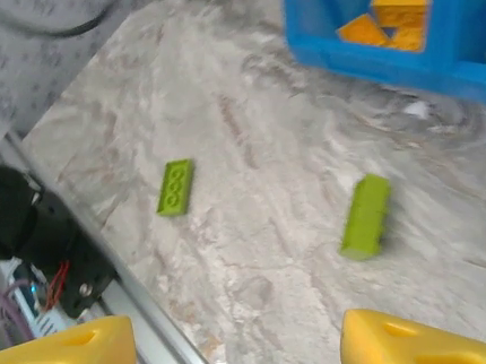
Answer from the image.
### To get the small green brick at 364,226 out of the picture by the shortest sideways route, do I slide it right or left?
Right

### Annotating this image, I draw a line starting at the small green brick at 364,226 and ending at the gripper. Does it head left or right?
Left

